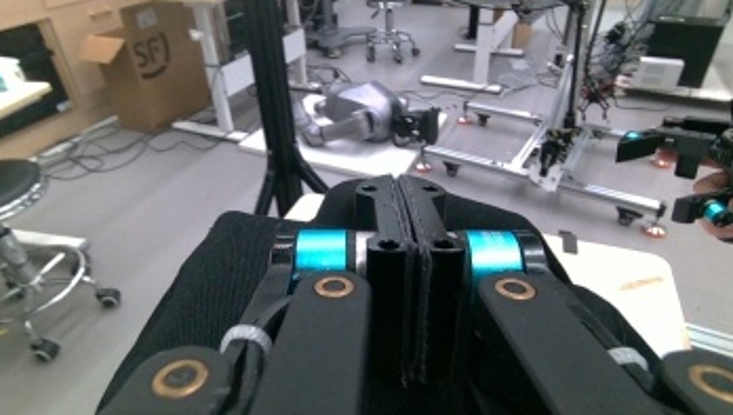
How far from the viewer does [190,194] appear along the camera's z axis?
1979 millimetres

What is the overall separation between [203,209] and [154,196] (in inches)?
10.69

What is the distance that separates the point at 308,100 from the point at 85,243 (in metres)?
1.485

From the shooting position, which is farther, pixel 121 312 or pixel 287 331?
pixel 121 312

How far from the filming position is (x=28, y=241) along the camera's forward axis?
1.617 metres

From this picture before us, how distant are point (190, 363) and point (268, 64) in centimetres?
140.4

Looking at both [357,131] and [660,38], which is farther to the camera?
[660,38]

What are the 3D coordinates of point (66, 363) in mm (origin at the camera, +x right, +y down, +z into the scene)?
(-863, 448, 1289)

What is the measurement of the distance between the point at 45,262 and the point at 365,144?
1.405 m

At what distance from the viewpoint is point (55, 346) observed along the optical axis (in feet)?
4.259

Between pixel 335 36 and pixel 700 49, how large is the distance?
2415mm

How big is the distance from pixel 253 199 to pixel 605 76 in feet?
7.454

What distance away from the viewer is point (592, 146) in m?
2.270

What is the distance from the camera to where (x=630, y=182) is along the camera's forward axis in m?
2.008

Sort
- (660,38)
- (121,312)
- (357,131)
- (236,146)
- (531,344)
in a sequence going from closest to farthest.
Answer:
(531,344) < (121,312) < (357,131) < (236,146) < (660,38)

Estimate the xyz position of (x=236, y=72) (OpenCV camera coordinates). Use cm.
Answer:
(-65.8, -68.4, 227.4)

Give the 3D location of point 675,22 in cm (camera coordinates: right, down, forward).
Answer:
(170.3, -102.6, 253.2)

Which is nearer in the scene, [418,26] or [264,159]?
[264,159]

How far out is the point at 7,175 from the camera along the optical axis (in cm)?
121.2

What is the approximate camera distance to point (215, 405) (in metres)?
0.052

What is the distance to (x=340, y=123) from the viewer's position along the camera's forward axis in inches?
84.49

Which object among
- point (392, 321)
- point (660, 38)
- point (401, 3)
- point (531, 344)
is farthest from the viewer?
point (401, 3)

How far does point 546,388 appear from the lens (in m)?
0.053
